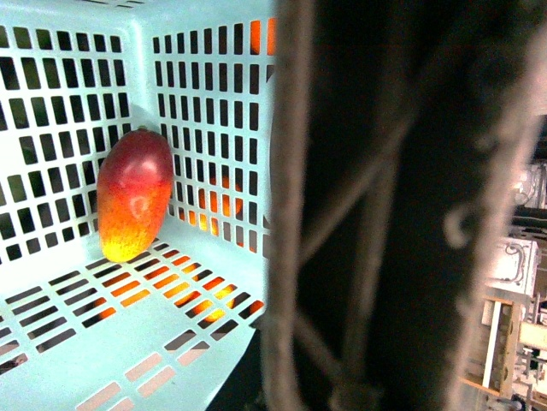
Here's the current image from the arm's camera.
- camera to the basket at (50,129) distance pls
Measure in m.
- About 0.253 m.
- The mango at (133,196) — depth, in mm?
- About 278 mm.
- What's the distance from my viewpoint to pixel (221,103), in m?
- About 0.264 m.
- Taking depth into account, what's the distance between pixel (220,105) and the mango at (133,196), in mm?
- About 101 mm.
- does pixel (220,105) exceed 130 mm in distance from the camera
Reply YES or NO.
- YES.
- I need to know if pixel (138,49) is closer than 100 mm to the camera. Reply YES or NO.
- NO.
